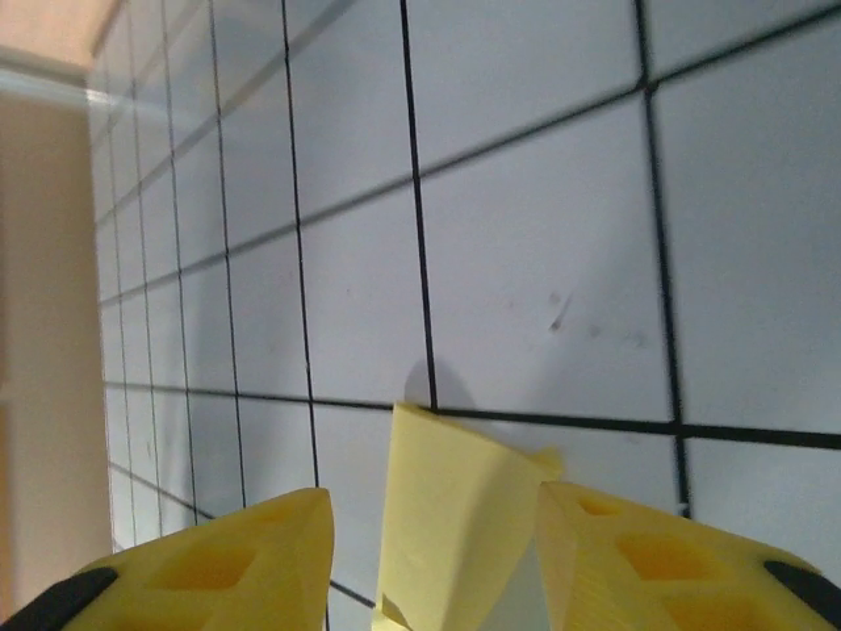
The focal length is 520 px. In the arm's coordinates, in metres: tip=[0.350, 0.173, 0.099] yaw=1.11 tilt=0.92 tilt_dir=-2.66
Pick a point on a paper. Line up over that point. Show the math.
Paper: at (447, 513)
Where the gripper would land: (651, 437)
Gap right in the picture ≈ -0.086 m
Gap up in the picture ≈ -0.043 m
Picture right, in the arm's axes = (cos(yaw), sin(yaw)) = (cos(1.11), sin(1.11)) = (0.445, 0.896)
Picture up, in the arm's axes = (-sin(yaw), cos(yaw)) = (-0.896, 0.445)
Move = gap right × picture right + gap up × picture up = -0.086 × (0.445, 0.896) + (-0.043) × (-0.896, 0.445) = (0.000, -0.096) m
Target = tip + move = (0.350, 0.173) + (0.000, -0.096) = (0.350, 0.077) m
Distance to move = √(0.000² + (-0.096)²) = 0.096 m
Lined up to begin with (within 0.02 m)? 0.096 ≥ 0.02, so no
